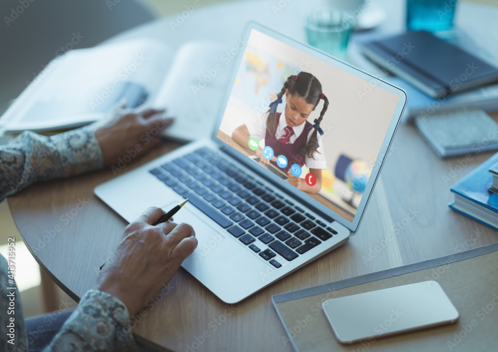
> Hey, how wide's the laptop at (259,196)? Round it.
approx. 0.35 meters
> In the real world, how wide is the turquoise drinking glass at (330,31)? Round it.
approx. 0.08 meters
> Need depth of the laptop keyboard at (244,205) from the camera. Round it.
approx. 0.84 meters
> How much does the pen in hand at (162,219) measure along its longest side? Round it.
approx. 0.14 meters
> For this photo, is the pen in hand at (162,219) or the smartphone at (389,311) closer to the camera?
the smartphone
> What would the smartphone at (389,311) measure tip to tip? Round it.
approx. 0.14 meters
